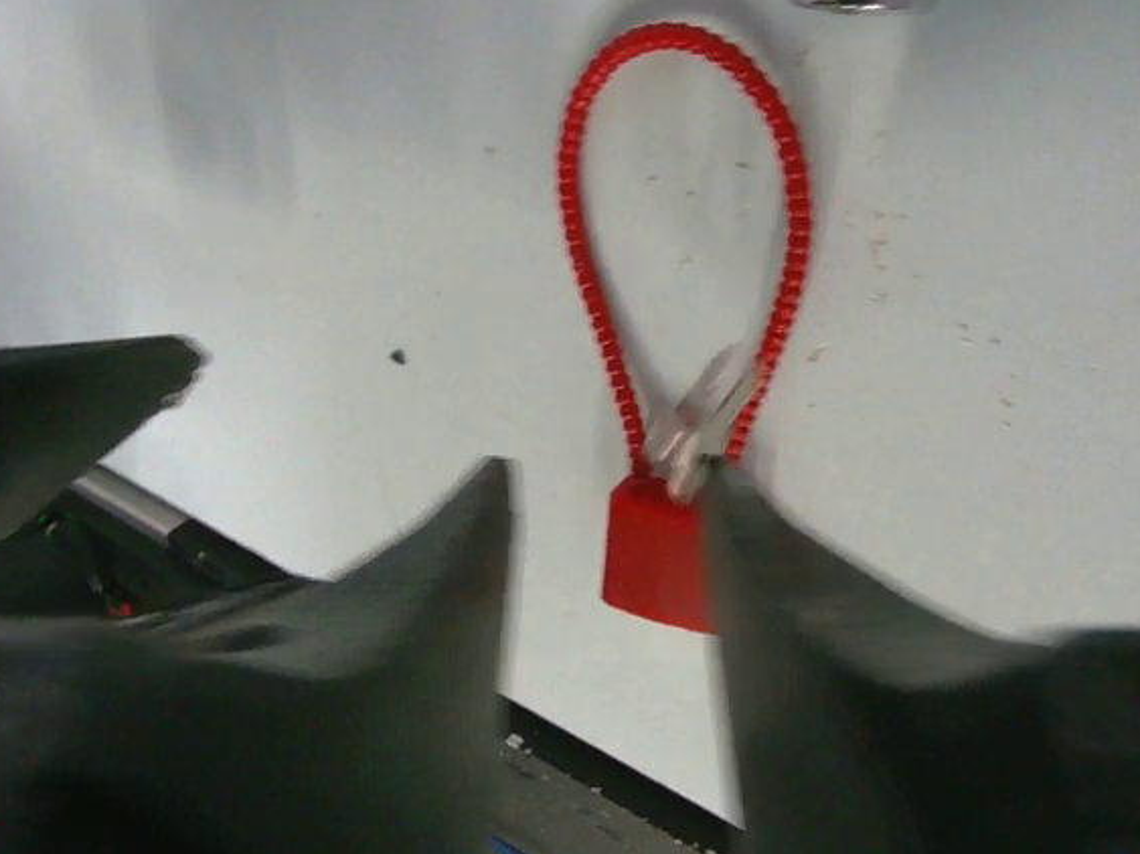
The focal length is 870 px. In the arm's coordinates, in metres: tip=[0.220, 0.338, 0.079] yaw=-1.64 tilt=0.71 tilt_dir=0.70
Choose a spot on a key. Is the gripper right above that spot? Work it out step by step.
Key: pixel (709, 403)
Where the gripper would land: (749, 360)
Gap right in the image ≈ -0.009 m
Gap up in the image ≈ -0.014 m
Image right, in the arm's axes = (cos(yaw), sin(yaw)) = (cos(-1.64), sin(-1.64)) = (-0.069, -0.998)
Image up, in the arm's axes = (-sin(yaw), cos(yaw)) = (0.998, -0.069)
Move = gap right × image right + gap up × image up = -0.009 × (-0.069, -0.998) + (-0.014) × (0.998, -0.069) = (-0.013, 0.010) m
Goal = tip + move = (0.220, 0.338) + (-0.013, 0.010) = (0.207, 0.348) m
Length of the move = √((-0.013)² + 0.010²) = 0.016 m
Lined up (within 0.02 m)? 0.016 < 0.02, so yes
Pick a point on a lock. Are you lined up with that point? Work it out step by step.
Lock: pixel (659, 555)
Where the gripper would land: (749, 360)
Gap right in the image ≈ -0.013 m
Gap up in the image ≈ -0.047 m
Image right, in the arm's axes = (cos(yaw), sin(yaw)) = (cos(-1.64), sin(-1.64)) = (-0.069, -0.998)
Image up, in the arm's axes = (-sin(yaw), cos(yaw)) = (0.998, -0.069)
Move = gap right × image right + gap up × image up = -0.013 × (-0.069, -0.998) + (-0.047) × (0.998, -0.069) = (-0.046, 0.016) m
Goal = tip + move = (0.220, 0.338) + (-0.046, 0.016) = (0.174, 0.354) m
Length of the move = √((-0.046)² + 0.016²) = 0.049 m
Lined up (within 0.02 m)? 0.049 ≥ 0.02, so no
